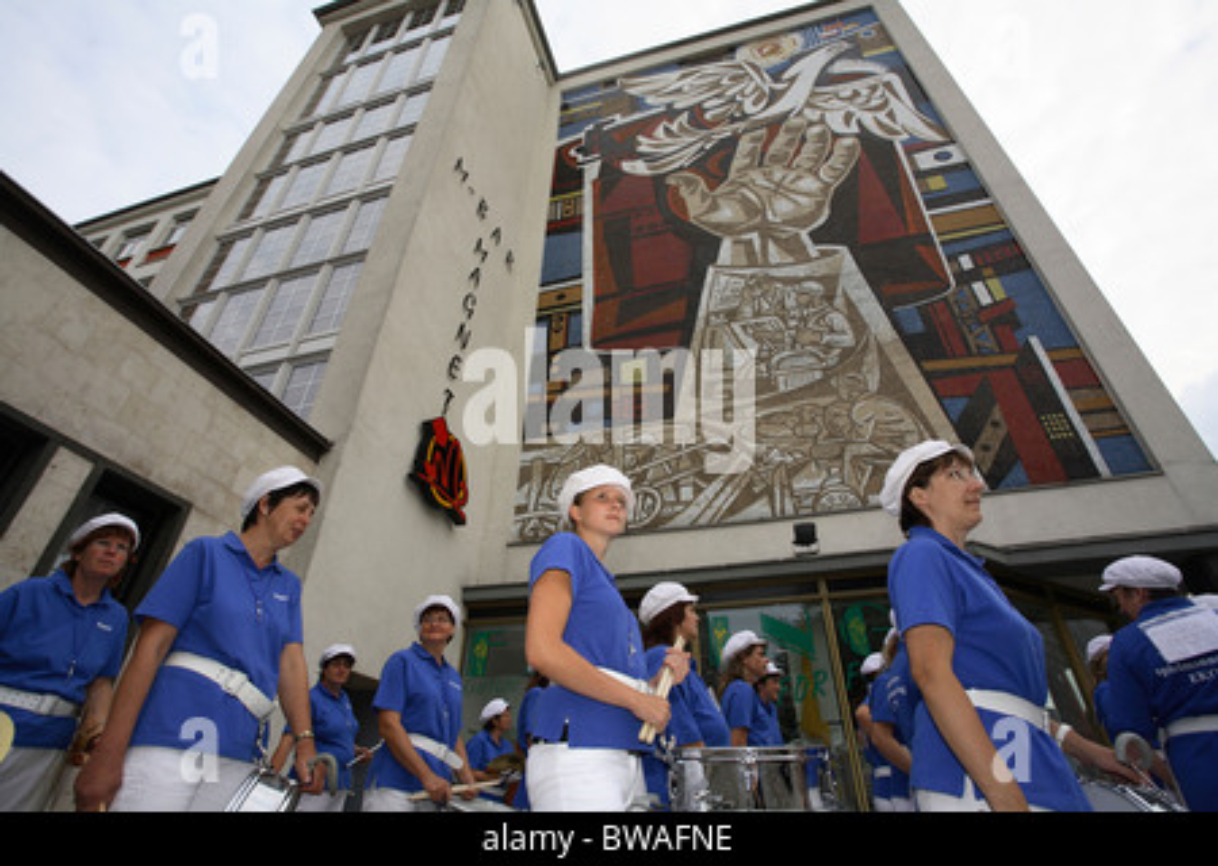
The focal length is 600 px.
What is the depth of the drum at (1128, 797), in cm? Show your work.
Endpoints: (1082, 782), (1187, 809)
Actual size ≈ 30.0 cm
Size in pixels = sqrt((1187 - 1082)^2 + (809 - 782)^2) = 108 px
Depth = focal length * actual size / size in pixels = 600 * 30.0 / 108 = 166.7 cm
